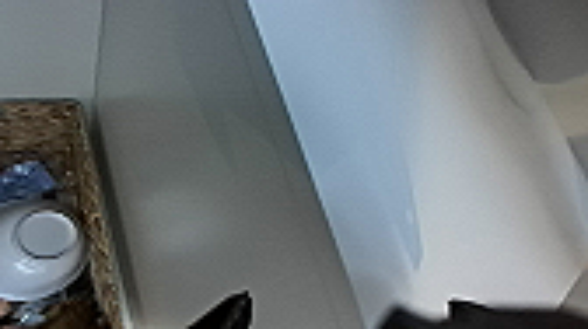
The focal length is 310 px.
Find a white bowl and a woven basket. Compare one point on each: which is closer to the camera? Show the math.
White bowl: pixel (40, 236), depth ≈ 55.1 cm
Woven basket: pixel (43, 138), depth ≈ 62.5 cm
Compare the depths: 55.1 < 62.5
Answer: white bowl
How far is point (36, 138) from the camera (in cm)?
62.1
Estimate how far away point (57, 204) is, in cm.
62.1
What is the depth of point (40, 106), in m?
0.605
